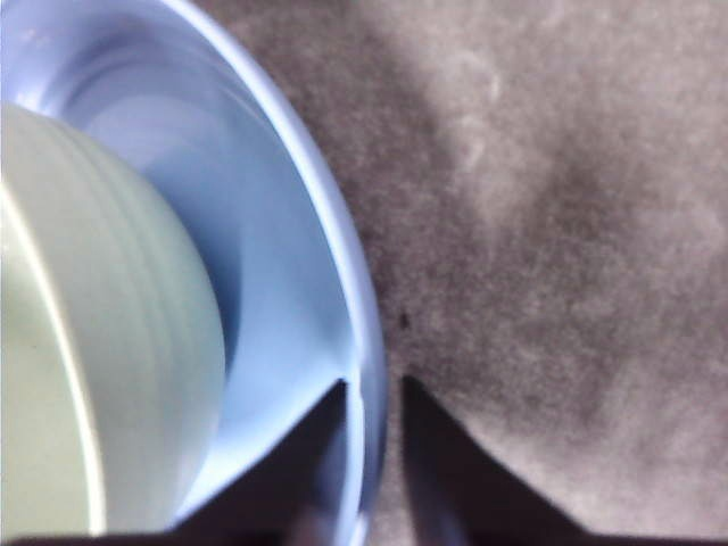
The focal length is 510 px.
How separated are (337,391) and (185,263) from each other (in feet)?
0.157

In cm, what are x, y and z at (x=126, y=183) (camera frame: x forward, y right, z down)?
(11.6, -5.5, -2.0)

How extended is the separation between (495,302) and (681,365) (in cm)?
3.6

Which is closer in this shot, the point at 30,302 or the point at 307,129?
the point at 307,129

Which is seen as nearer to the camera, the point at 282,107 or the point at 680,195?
the point at 680,195

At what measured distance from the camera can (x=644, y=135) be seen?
0.295 ft

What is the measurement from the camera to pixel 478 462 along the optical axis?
83mm

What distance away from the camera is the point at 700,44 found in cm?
8.3

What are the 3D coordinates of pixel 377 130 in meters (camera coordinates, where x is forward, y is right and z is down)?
(0.118, 0.001, -0.033)

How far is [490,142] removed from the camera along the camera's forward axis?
4.12 inches

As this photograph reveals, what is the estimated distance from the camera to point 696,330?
0.299ft

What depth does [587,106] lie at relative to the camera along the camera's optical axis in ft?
0.308

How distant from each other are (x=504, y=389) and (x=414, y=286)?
0.100 ft

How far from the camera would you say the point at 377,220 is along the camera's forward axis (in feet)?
0.403

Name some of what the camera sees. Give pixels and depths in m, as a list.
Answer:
- bowl (104,341): 0.094 m

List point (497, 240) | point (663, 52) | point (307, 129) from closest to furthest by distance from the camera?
1. point (663, 52)
2. point (497, 240)
3. point (307, 129)

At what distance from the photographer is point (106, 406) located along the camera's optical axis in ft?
0.305

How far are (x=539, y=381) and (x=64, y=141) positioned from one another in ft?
0.364
